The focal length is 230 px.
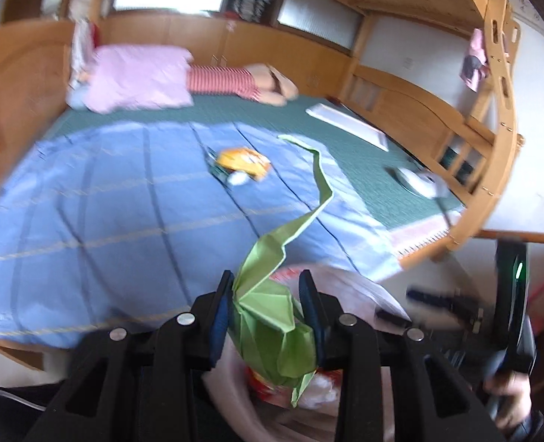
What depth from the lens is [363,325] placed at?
0.072 meters

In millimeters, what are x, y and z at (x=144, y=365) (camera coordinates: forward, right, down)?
(61, -46, 53)

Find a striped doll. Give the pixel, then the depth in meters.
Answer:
(234, 80), 1.085 meters

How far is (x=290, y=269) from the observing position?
32.4 cm

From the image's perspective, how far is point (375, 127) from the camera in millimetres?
1504

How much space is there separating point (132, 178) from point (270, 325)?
51.6 cm

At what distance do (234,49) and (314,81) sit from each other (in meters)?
0.723

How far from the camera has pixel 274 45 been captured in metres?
1.290

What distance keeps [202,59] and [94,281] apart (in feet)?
4.894

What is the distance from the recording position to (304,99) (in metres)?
1.486

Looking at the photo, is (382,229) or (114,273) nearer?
(114,273)

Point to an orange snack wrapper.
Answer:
[243, 160]

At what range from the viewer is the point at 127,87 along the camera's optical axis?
2.295 ft

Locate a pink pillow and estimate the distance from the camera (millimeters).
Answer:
(140, 76), 737 millimeters

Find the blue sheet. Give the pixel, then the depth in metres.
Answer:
(107,204), 0.387 metres

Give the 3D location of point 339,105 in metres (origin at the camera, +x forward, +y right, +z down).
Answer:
(1.666, 0.560, -0.948)

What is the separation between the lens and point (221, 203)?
48.5 cm

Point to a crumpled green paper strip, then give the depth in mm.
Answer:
(271, 316), 90 mm

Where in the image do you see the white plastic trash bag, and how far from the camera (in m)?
(353, 289), 0.334 m

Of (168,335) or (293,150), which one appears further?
(293,150)

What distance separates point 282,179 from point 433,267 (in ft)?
3.944

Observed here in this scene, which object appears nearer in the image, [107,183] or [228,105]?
[107,183]

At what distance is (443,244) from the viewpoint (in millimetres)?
732
